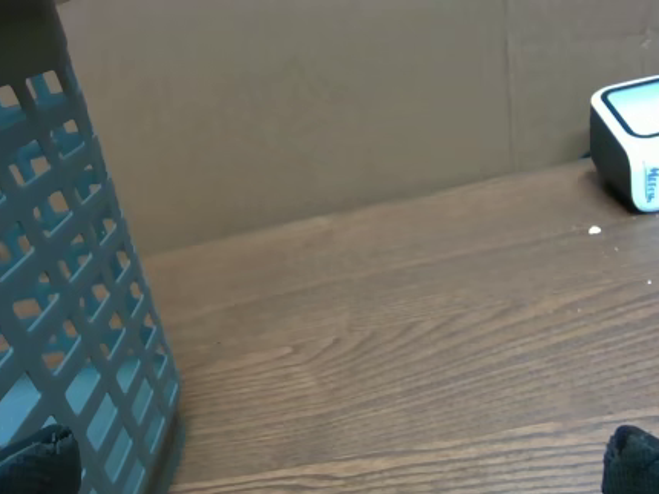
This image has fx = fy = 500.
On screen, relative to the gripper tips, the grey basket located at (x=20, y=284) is higher.
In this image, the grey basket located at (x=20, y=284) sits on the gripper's left.
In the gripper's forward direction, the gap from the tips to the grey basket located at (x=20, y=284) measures 0.097 meters.
